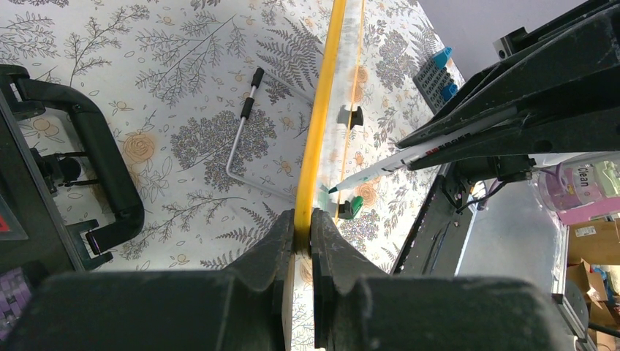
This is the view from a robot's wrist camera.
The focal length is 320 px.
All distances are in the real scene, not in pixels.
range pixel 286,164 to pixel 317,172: 28 cm.
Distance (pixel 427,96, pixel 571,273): 282 cm.
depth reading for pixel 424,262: 52 cm.
